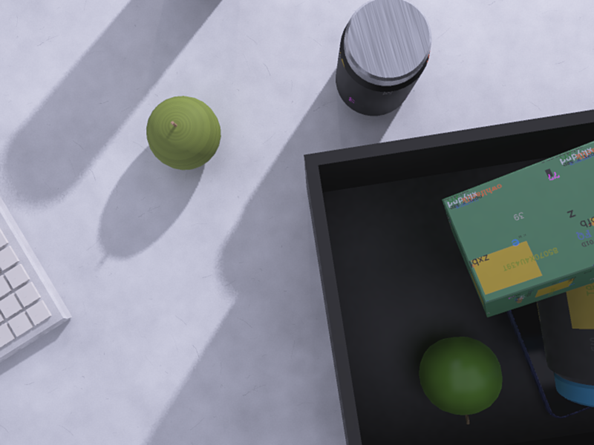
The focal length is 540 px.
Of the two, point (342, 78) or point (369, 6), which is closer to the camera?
point (369, 6)

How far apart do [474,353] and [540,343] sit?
8.6 centimetres

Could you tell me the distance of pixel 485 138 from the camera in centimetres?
32.5

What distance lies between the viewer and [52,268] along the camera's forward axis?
499 mm

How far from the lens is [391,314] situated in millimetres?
486

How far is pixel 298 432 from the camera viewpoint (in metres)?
0.486

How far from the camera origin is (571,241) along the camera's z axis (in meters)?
0.286

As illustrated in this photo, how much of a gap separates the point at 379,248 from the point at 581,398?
0.195 meters

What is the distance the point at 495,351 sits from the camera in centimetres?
48.2

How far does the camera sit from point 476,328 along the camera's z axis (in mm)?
484

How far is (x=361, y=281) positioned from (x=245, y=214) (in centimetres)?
12.1

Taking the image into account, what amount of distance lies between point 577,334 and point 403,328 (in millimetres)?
155

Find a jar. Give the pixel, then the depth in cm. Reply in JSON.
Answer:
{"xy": [382, 55], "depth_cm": 39.8}

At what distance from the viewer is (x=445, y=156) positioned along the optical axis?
0.378m

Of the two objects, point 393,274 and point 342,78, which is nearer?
point 342,78

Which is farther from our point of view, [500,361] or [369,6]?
[500,361]

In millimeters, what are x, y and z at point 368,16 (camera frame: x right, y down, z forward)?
(53, -152, 400)

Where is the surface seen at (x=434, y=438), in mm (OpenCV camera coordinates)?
(122, 191, 480)
